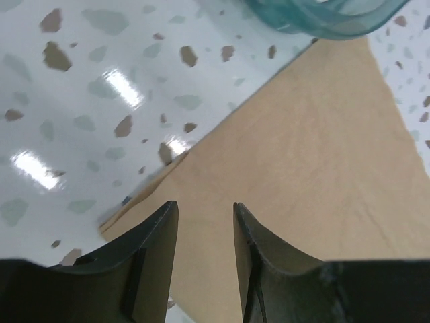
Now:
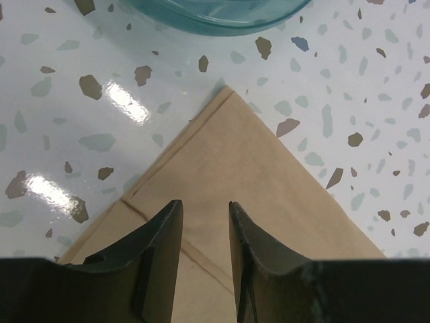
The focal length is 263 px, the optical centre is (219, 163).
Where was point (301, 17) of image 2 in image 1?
hidden
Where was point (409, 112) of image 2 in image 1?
[412, 116]
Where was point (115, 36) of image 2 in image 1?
[211, 19]
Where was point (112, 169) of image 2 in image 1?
[196, 125]
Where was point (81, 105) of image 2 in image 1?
[179, 69]
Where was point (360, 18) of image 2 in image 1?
[387, 35]
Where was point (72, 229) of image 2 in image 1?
[159, 169]
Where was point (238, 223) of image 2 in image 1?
on the gripper
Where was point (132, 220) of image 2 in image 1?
[205, 169]
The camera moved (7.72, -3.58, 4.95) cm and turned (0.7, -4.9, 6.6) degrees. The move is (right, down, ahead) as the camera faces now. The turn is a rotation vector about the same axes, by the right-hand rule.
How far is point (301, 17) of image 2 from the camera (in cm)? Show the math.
Same point in image 1: hidden, so can't triangulate
Estimated depth: about 24.1 cm
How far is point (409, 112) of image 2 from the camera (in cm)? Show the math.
Same point in image 1: (412, 116)
Lens distortion: small
Corrected for the turn = (412, 116) rotated by (-0.7, 4.9, -6.6) degrees = (441, 91)
Shift in x = 441 - 409 = 32 px
Pixels from centre = 441 - 219 = 222 px
Depth = (focal length * move right - pixels from centre * move ahead) / shift = (263 * 7.72 - 222 * 4.95) / 32 = (2030.36 - 1098.9) / 32 = 931.46 / 32 = 29.1 cm
